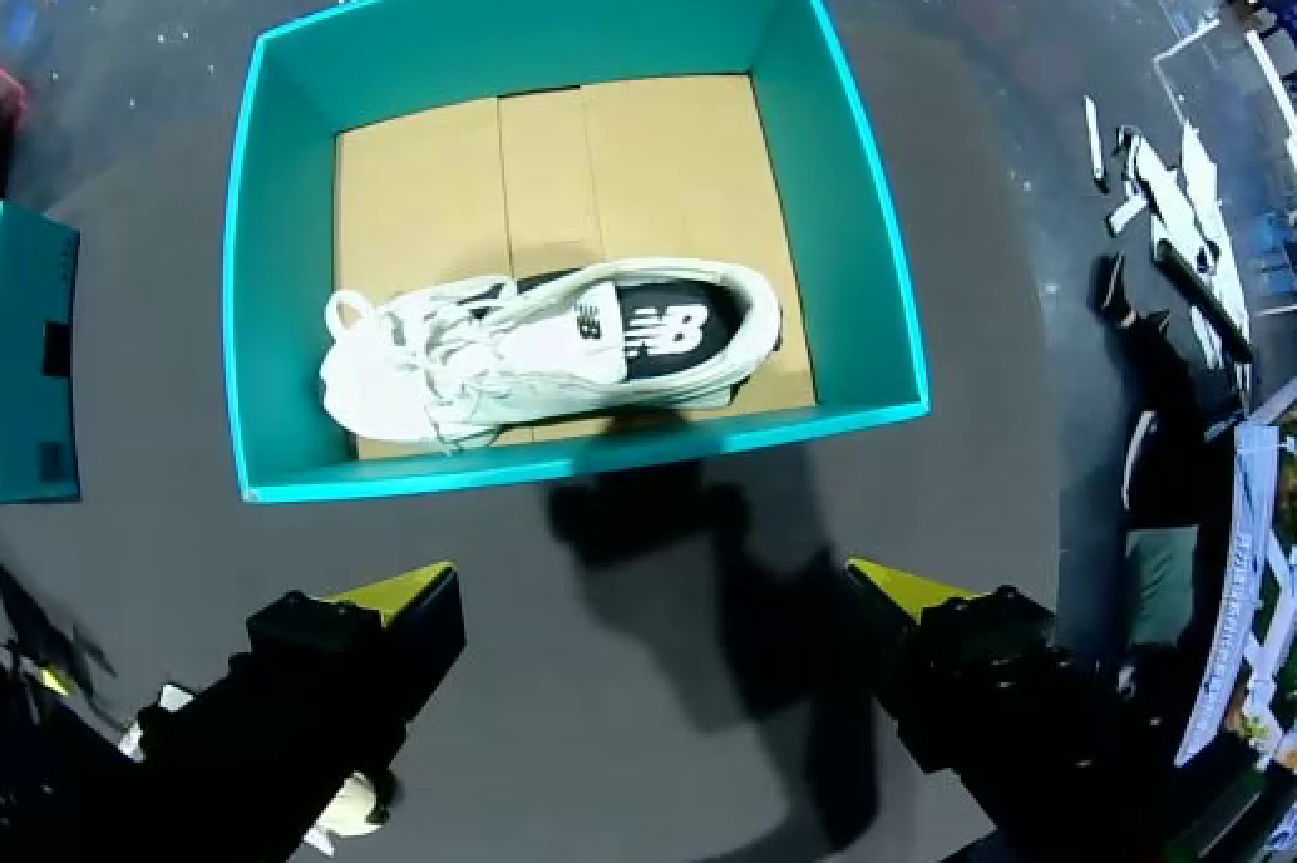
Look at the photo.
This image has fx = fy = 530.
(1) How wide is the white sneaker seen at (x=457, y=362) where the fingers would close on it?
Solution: around 7.3 cm
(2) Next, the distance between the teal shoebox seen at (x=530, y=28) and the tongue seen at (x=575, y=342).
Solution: around 23.0 cm
